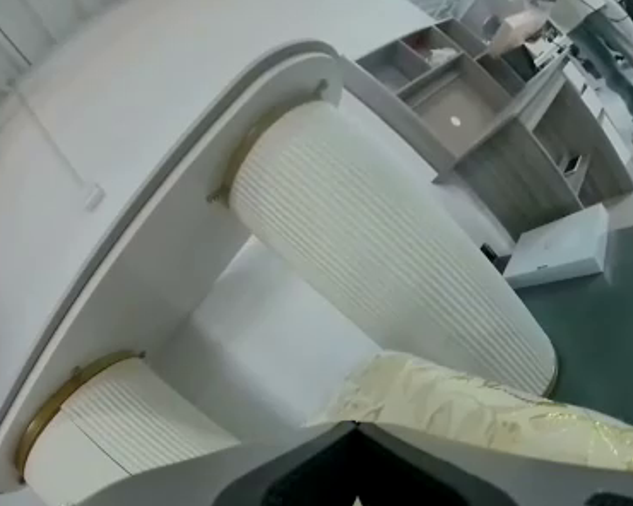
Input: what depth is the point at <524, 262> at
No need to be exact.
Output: around 67 cm
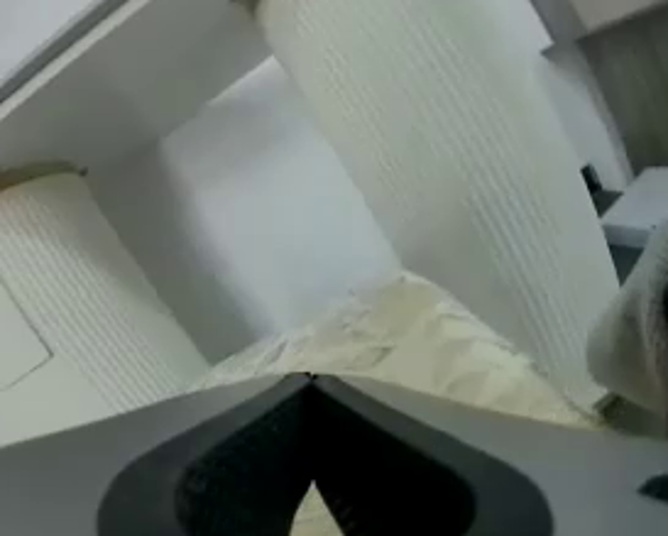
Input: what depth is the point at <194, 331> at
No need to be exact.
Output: around 93 cm
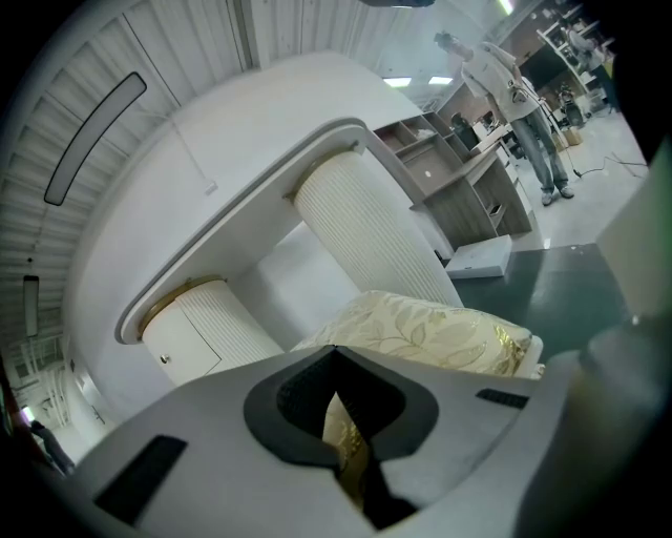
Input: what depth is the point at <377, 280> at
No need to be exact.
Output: around 44 cm
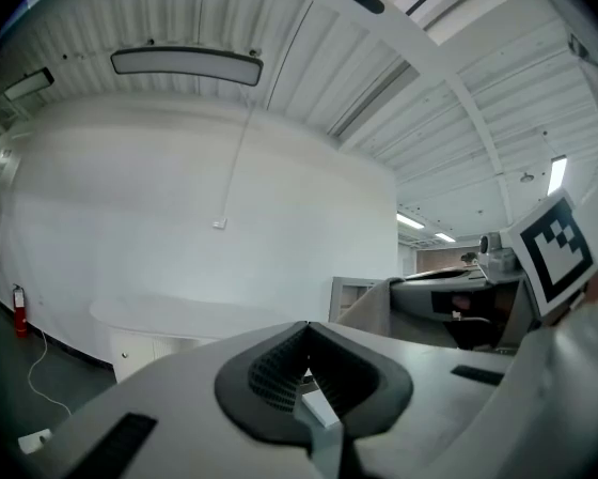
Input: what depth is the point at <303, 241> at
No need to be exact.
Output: around 139 cm
